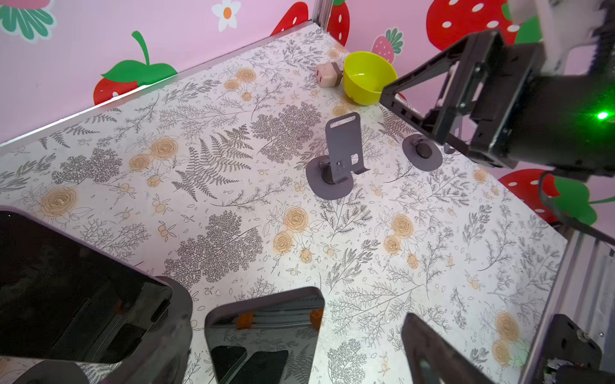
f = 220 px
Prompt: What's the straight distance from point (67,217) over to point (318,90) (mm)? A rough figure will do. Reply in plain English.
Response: Somewhere around 460 millimeters.

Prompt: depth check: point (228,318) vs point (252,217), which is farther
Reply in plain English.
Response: Point (252,217), by depth.

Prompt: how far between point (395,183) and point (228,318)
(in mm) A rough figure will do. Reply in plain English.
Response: Roughly 365 millimeters.

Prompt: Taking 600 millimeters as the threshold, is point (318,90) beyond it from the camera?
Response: nope

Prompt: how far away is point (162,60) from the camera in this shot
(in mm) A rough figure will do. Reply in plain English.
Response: Its depth is about 403 millimeters.

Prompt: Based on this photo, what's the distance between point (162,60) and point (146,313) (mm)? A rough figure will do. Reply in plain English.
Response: Estimated: 414 millimeters.

